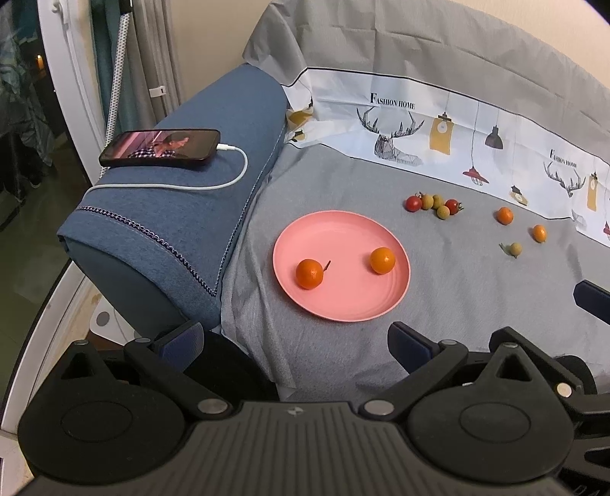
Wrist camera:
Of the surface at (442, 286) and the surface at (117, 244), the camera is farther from the surface at (442, 286).
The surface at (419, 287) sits 399 millimeters from the camera.
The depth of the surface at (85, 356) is 72 millimeters.
